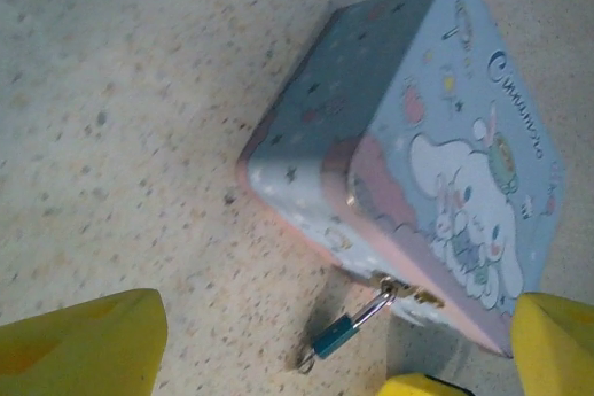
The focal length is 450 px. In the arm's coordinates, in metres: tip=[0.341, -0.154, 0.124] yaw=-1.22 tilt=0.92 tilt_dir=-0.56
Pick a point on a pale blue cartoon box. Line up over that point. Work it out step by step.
Pale blue cartoon box: at (404, 150)
Where the gripper would land: (127, 245)
Error right in the image ≈ 0.073 m
Error up in the image ≈ 0.037 m
Image right, in the arm's axes = (cos(yaw), sin(yaw)) = (cos(-1.22), sin(-1.22)) = (0.344, -0.939)
Image up, in the arm's axes = (-sin(yaw), cos(yaw)) = (0.939, 0.344)
Move = error right × image right + error up × image up = 0.073 × (0.344, -0.939) + 0.037 × (0.939, 0.344) = (0.060, -0.056) m
Target = tip + move = (0.341, -0.154) + (0.060, -0.056) = (0.401, -0.210) m
Distance to move = √(0.060² + (-0.056)²) = 0.082 m
Lined up already (within 0.02 m)? 0.082 ≥ 0.02, so no
